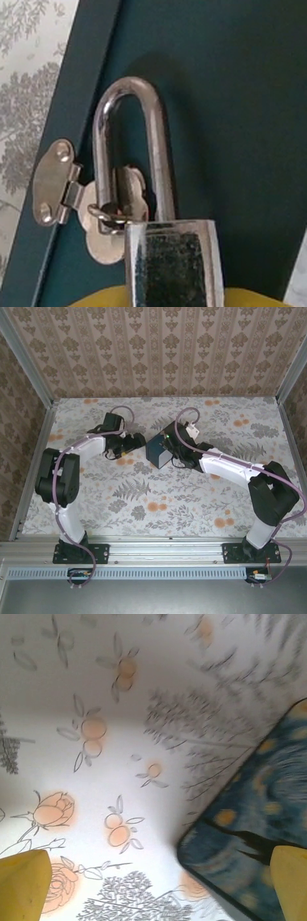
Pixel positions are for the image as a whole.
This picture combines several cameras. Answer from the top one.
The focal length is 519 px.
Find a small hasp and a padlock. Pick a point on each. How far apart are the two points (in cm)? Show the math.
Small hasp: pixel (62, 187), depth ~ 12.2 cm
Padlock: pixel (174, 291), depth ~ 7.3 cm
Offset across the image ~ 2.7 cm
Depth offset = 12.2 - 7.3 = 4.9 cm
Distance = sqrt(offset across the image**2 + depth offset**2) = sqrt(2.7**2 + 4.9**2) = 5.6 cm
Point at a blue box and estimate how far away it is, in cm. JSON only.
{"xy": [273, 28], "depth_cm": 9.7}
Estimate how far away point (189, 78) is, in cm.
10.5
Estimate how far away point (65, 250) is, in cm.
12.3
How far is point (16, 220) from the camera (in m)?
0.355
